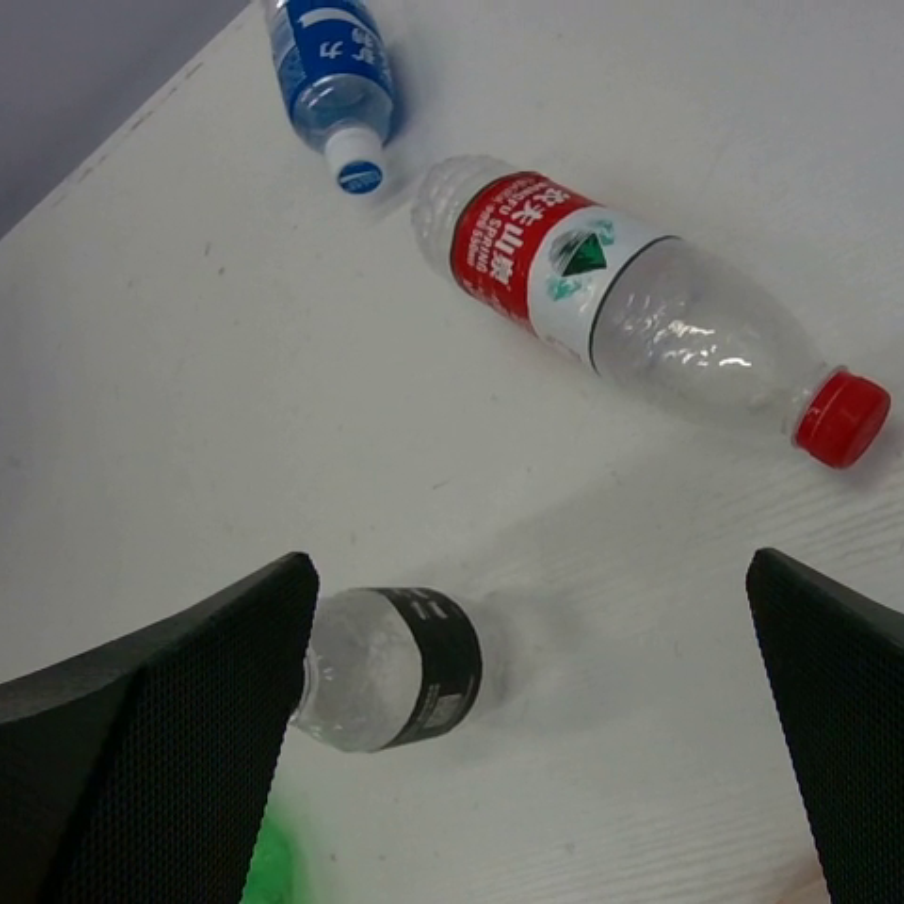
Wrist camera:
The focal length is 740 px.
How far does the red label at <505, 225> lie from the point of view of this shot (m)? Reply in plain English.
Seen from the camera, the red label at <505, 225> lies at a depth of 0.309 meters.
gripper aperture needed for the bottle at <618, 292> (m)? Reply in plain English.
The real width of the bottle at <618, 292> is roughly 0.060 meters.
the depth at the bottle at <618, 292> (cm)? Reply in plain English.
The distance from the camera to the bottle at <618, 292> is 27.8 centimeters.
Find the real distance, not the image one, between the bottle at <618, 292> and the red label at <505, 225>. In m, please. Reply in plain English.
Straight-line distance, the bottle at <618, 292> to the red label at <505, 225>: 0.064 meters.
